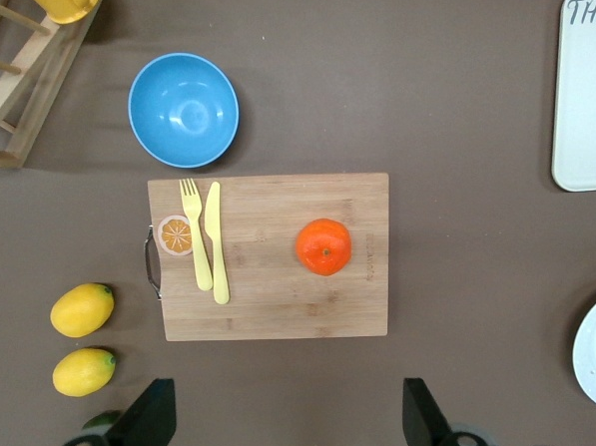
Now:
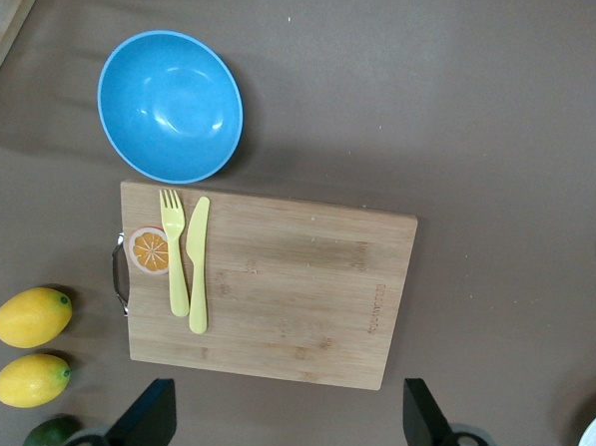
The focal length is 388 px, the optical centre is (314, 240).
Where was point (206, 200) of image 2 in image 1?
[217, 184]
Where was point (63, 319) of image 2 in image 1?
[108, 307]
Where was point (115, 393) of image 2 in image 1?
hidden
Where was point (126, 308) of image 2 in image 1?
[159, 293]
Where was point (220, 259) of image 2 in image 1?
[233, 234]
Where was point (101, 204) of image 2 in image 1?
[132, 204]
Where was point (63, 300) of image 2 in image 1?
[106, 291]
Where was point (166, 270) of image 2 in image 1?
[190, 250]
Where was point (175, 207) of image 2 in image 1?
[192, 193]
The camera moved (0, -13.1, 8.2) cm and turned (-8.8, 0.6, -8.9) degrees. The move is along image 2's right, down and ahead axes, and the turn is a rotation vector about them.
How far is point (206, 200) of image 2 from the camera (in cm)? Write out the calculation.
In image 1: (217, 184)
Lens distortion: small
Without the rotation = (217, 184) rotated by (8.8, -0.6, 8.9) degrees = (224, 106)
Shift in y = 106 - 200 = -94 px
Pixels from centre = 106 - 240 = -134 px
Depth = (focal length * move down - pixels from centre * move ahead) / shift = (388 * (-13.1) - (-134) * 8.2) / (-94) = (-5082.8 - (-1098.8)) / (-94) = -3984 / (-94) = 42.4 cm
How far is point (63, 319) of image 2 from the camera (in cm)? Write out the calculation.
In image 1: (108, 307)
Lens distortion: small
Without the rotation = (108, 307) rotated by (8.8, -0.6, 8.9) degrees = (101, 214)
Shift in y = 214 - 319 = -105 px
Pixels from centre = 214 - 240 = -26 px
Depth = (focal length * move down - pixels from centre * move ahead) / shift = (388 * (-13.1) - (-26) * 8.2) / (-105) = (-5082.8 - (-213.2)) / (-105) = -4869.6 / (-105) = 46.4 cm
